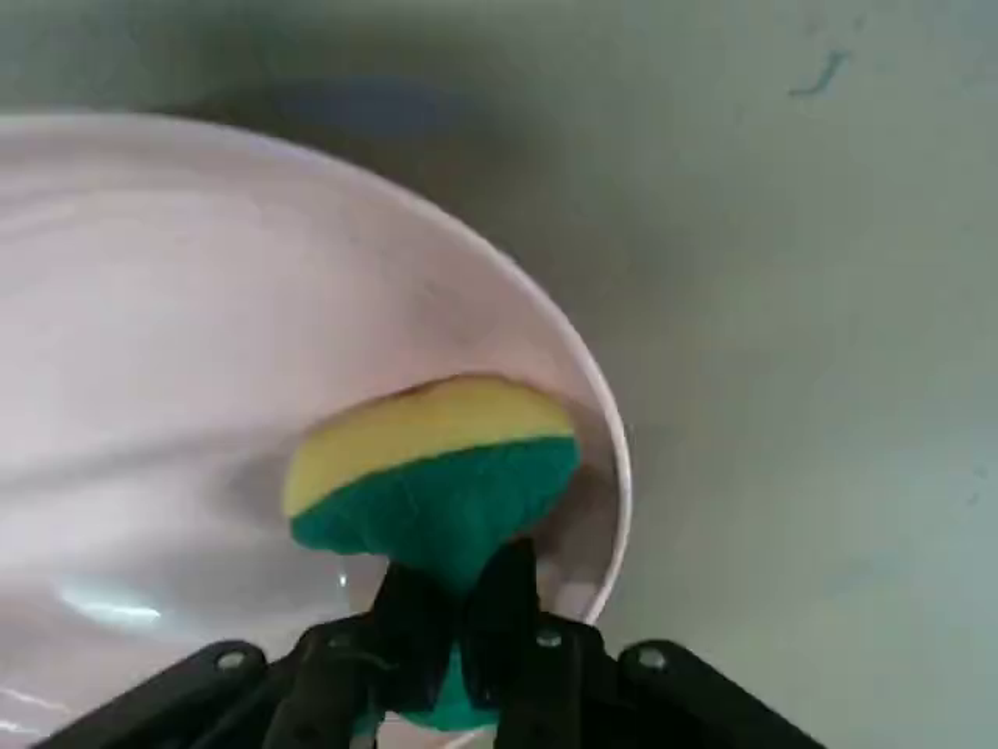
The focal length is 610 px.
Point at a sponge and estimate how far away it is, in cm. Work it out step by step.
Pixel: (445, 478)
Endpoints: (314, 432), (548, 509)
Span in the image = sqrt((548 - 314)**2 + (509 - 432)**2) = 246 px
Real span ~ 6.0 cm
Depth = focal length * real span / span in the image = 610 * 6.0 / 246 = 14.9 cm
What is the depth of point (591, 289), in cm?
14.7
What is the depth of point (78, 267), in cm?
12.0
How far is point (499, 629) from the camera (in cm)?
11.0
